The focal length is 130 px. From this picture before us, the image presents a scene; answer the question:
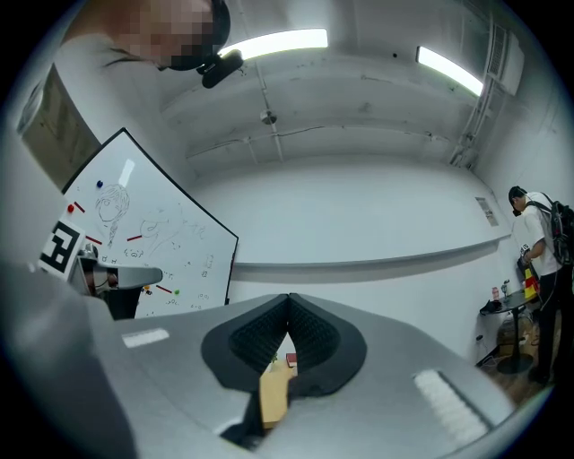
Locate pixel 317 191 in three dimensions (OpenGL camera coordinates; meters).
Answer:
(0.314, 0.392, -1.474)

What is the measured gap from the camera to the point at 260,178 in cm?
177.4

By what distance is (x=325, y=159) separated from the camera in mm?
1799

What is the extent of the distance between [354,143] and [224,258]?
2.150 metres

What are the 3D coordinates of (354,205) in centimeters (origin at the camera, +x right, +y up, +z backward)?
(66.0, 21.0, -129.6)

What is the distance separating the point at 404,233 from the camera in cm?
104.3

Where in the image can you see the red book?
(291,360)

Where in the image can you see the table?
(274, 394)

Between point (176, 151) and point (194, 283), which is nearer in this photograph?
point (194, 283)

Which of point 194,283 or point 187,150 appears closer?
point 194,283

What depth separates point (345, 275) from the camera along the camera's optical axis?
1.107 meters

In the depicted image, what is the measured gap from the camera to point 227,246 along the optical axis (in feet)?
3.541

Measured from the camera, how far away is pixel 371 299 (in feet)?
3.129

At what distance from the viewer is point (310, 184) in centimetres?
155.5

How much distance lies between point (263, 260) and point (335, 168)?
1.454 m

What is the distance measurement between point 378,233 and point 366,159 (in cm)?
123.7

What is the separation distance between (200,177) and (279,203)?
1851mm

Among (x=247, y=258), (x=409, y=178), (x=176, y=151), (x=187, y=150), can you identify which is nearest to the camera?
(x=247, y=258)

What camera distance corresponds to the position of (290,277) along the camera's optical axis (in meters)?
1.181
